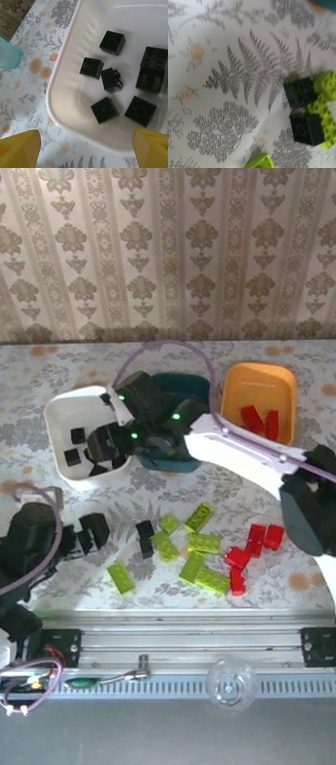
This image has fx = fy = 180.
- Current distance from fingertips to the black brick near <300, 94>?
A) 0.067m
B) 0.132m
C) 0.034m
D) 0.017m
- B
